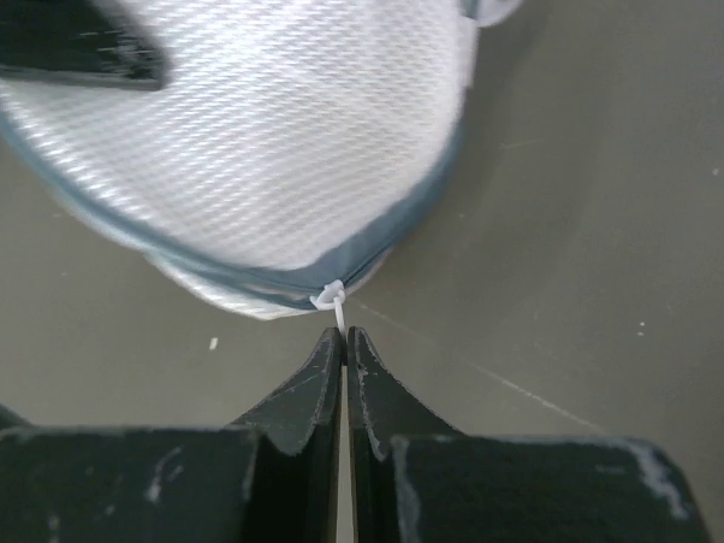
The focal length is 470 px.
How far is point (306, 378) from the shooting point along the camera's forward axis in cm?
10.0

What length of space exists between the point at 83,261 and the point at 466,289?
250mm

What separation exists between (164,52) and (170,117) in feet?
0.07

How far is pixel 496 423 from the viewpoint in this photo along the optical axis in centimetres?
26.2

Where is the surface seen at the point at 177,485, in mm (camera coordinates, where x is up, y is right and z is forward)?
(-14, -12, 31)

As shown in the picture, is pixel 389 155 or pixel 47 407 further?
pixel 47 407

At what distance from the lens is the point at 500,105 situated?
0.838 ft

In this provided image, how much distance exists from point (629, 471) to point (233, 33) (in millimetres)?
159

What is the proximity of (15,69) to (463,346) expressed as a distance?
0.746 ft

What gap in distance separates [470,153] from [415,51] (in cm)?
10.7

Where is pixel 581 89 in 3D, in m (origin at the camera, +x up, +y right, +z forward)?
(0.095, 0.115, 0.247)

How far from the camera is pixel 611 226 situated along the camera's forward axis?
0.810 feet

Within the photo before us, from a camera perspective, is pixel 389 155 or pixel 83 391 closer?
pixel 389 155

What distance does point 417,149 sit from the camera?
0.544 ft

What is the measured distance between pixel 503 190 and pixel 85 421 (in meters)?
0.31

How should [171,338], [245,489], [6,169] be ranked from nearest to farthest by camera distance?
[245,489] → [171,338] → [6,169]

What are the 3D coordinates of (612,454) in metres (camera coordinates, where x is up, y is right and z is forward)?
(-0.013, 0.018, 0.033)

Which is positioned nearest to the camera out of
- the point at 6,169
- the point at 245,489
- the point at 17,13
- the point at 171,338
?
the point at 245,489

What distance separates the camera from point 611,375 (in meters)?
0.25

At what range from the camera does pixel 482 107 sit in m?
0.26

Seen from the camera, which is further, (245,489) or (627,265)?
(627,265)

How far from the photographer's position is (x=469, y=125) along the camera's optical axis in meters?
0.26

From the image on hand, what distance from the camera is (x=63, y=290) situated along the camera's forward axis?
316 mm
